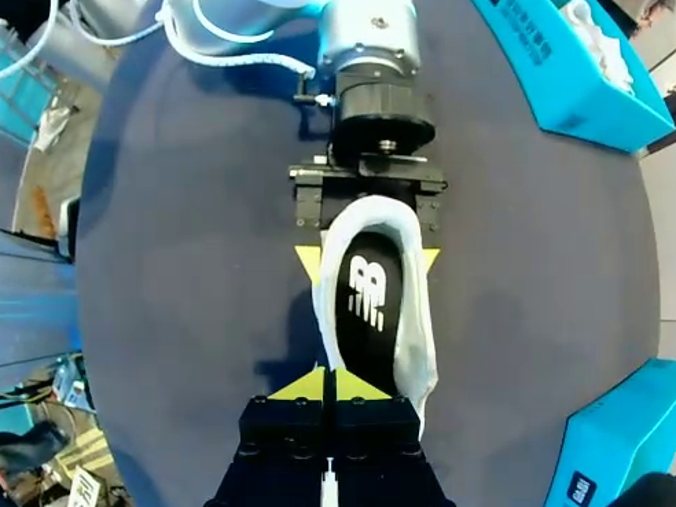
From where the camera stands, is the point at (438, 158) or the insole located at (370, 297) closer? the insole located at (370, 297)
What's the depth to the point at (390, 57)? roughly 20.0 cm
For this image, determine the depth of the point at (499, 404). roughly 26.3 cm
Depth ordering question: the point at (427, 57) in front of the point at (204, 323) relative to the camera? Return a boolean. false
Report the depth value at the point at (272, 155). roughly 28.8 cm
